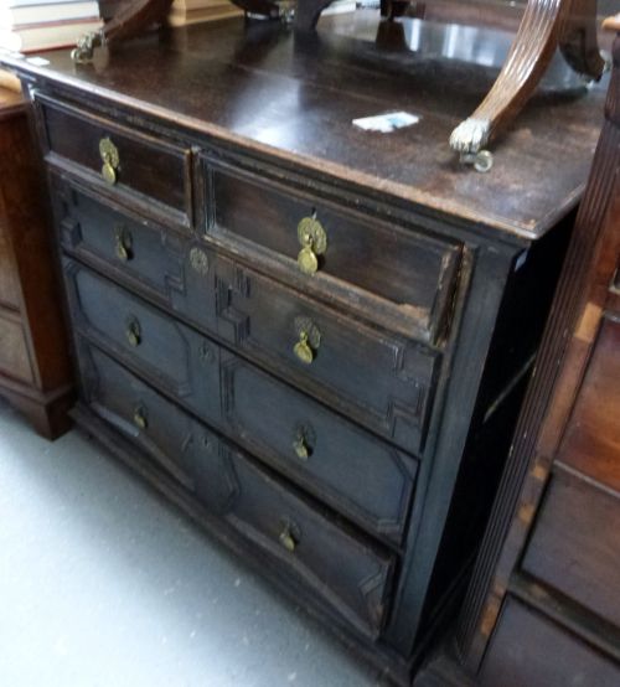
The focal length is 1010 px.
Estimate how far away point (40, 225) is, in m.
2.00
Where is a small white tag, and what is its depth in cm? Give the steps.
Location: (387, 122)
Opposite edges: (354, 125), (420, 118)
Size in pixels = √((420 − 354)² + (125 − 118)²) = 66 px
Real size ≈ 10.2 cm
Distance = focal length × real size / size in pixels = 1010 × 10.2 / 66 = 156.1 cm
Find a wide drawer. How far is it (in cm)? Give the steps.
Location: (252, 407)
Opposite edges: (68, 285), (408, 511)
Size in pixels = √((408 − 68)² + (511 − 285)²) = 408 px
Real size ≈ 70.4 cm
Distance = focal length × real size / size in pixels = 1010 × 70.4 / 408 = 174.3 cm
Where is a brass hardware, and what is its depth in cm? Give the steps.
Location: (310, 244)
Opposite edges: (309, 273), (311, 217)
Size in pixels = √((311 − 309)² + (273 − 217)²) = 56 px
Real size ≈ 8.1 cm
Distance = focal length × real size / size in pixels = 1010 × 8.1 / 56 = 146.1 cm
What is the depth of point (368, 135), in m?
1.49
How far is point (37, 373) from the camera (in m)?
2.17
